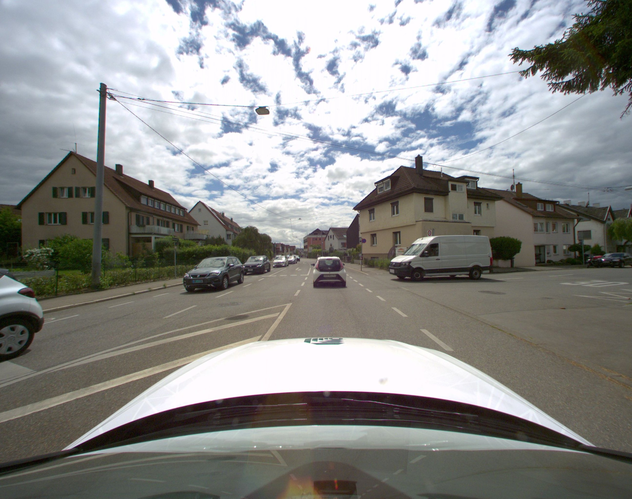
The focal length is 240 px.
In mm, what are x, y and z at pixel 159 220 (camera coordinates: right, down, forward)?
(-21746, -3658, 31930)

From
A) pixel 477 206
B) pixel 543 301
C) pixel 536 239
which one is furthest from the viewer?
pixel 536 239

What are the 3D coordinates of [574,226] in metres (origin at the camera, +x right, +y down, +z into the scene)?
(33.49, -2.86, 31.19)

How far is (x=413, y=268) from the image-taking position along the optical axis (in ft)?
40.8

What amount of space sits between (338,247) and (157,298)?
7168 centimetres

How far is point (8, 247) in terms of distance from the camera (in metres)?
24.8

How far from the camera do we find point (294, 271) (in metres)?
23.0

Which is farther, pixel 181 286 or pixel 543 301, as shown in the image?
pixel 181 286

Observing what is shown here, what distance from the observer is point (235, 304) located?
7.28 m

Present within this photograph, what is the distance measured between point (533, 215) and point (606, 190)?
289 inches

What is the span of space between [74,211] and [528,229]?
5059 centimetres

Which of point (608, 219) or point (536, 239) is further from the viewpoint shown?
point (608, 219)

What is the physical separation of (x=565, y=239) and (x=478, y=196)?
57.5ft

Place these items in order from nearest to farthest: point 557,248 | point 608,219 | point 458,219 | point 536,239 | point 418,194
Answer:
point 418,194, point 458,219, point 536,239, point 557,248, point 608,219

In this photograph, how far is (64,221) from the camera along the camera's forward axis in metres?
25.0

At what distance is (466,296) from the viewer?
7891mm

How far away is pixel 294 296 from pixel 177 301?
3925 mm

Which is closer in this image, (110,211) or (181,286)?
(181,286)

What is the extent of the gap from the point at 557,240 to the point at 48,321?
1681 inches

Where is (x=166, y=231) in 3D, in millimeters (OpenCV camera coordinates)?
(-18849, -2014, 29031)

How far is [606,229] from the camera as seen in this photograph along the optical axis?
34376mm

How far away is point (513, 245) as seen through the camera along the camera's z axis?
22.3 meters

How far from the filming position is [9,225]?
2471 centimetres
